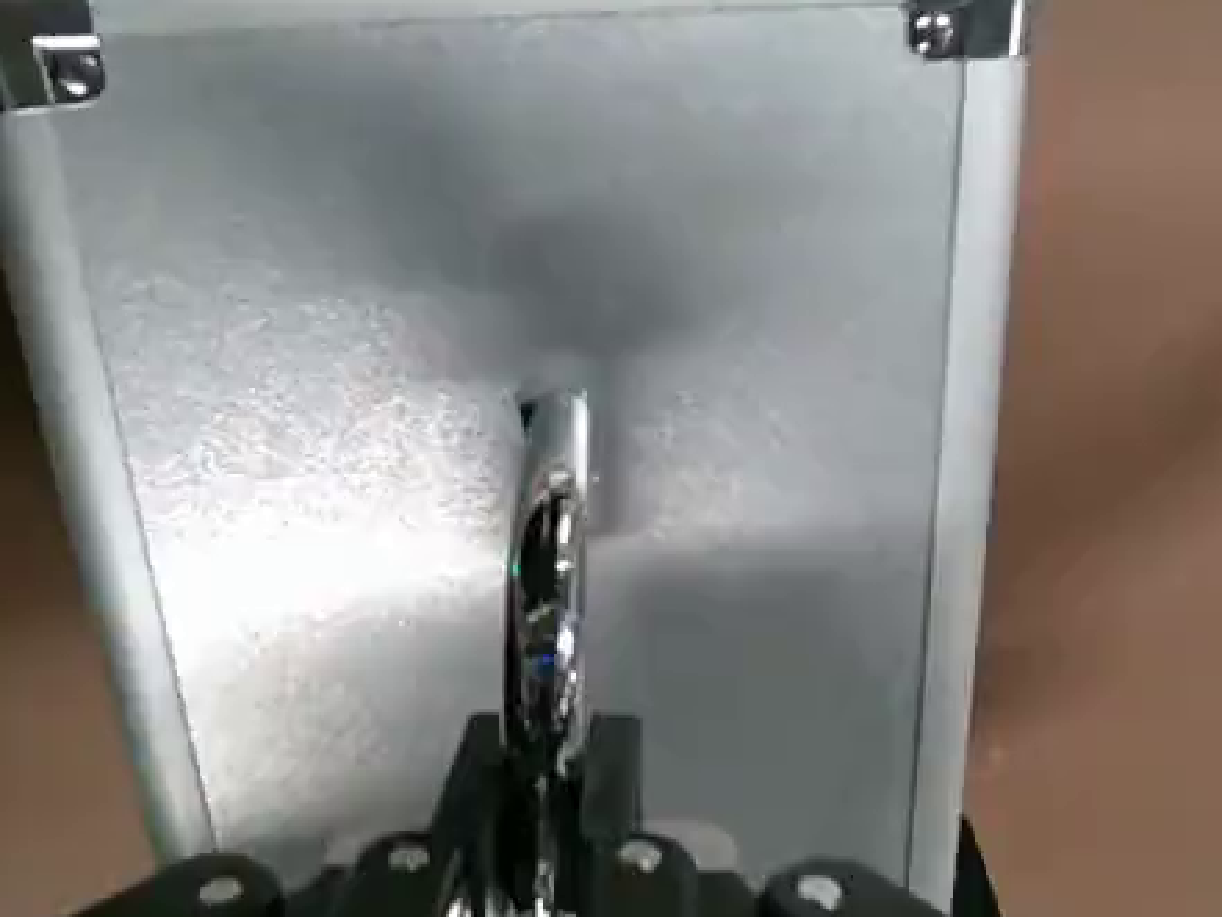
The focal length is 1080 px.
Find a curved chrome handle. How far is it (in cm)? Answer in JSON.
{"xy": [544, 563], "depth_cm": 14.0}
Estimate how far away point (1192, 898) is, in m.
0.473
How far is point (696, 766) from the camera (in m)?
0.195
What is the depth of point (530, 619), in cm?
13.8
